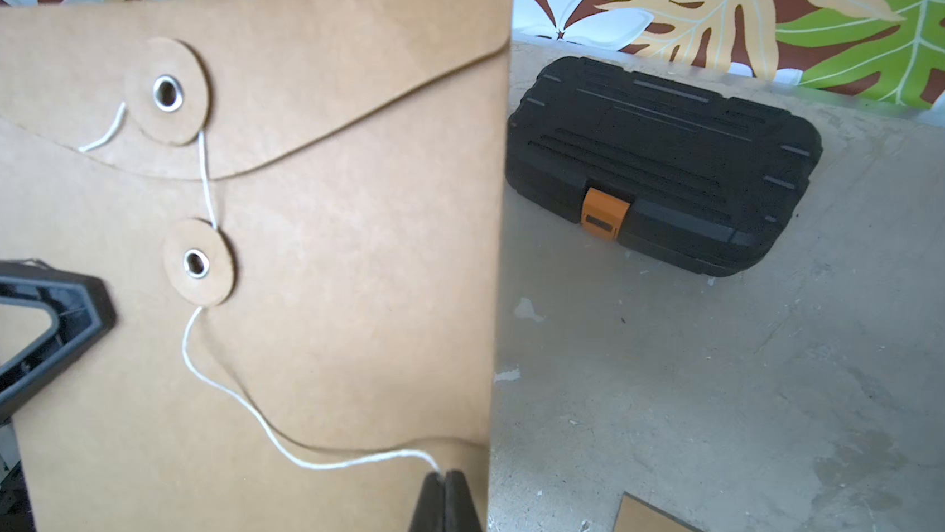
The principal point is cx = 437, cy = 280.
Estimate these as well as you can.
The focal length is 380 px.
<question>Estimate the camera-relative 3D coordinates of the orange latch. Units: mm. Axes: x right, y up, z backward.</question>
<answer>(148, 59, -339)</answer>
